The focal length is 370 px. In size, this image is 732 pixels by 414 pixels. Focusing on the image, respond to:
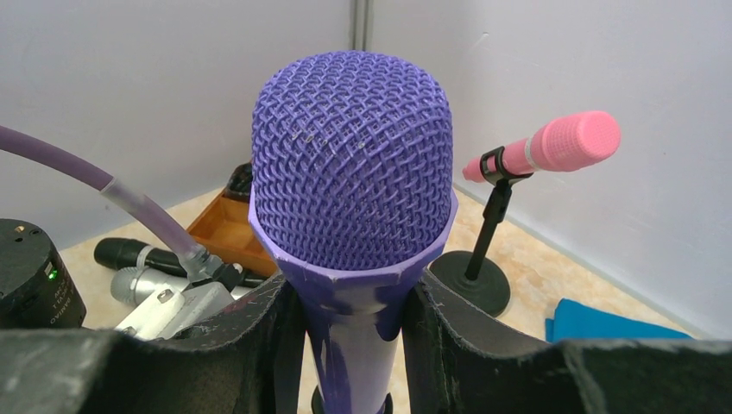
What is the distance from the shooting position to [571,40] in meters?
0.49

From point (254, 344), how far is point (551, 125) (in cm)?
30.4

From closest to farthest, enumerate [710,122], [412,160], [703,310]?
[412,160] < [710,122] < [703,310]

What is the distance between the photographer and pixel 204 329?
7.8 cm

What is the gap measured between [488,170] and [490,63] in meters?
0.27

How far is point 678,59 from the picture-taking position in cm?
41.8

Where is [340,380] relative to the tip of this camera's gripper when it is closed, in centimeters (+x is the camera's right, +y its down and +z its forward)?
(-0.5, 3.9, -2.1)

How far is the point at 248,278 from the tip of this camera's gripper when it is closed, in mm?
323

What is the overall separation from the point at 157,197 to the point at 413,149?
65.8cm

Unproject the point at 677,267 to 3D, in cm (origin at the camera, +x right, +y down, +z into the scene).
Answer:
(42.4, 7.9, 50.3)

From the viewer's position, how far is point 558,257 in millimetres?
550

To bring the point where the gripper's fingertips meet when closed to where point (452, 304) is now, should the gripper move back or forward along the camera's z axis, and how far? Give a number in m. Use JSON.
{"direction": "back", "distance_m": 0.055}

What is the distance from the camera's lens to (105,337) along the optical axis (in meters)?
0.03

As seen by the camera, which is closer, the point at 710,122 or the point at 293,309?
the point at 293,309

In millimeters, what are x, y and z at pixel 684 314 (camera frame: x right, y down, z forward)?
(439, 145, 509)

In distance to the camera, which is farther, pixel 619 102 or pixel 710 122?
pixel 619 102

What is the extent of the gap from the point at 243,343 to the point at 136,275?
42.7cm

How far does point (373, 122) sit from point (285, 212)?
0.03 m

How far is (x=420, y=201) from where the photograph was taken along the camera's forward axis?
0.263 ft

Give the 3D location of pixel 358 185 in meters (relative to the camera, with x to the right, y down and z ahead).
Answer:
(-0.002, -0.005, 0.075)

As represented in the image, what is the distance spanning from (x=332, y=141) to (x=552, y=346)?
0.169 feet

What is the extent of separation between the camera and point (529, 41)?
0.53 m

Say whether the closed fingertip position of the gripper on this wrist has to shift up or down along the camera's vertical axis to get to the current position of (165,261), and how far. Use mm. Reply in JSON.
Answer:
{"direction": "down", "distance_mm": 40}

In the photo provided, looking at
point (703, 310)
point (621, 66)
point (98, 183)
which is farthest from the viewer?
point (703, 310)

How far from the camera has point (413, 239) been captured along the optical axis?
0.08 m

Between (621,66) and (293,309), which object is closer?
(293,309)

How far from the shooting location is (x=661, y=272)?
0.52 m
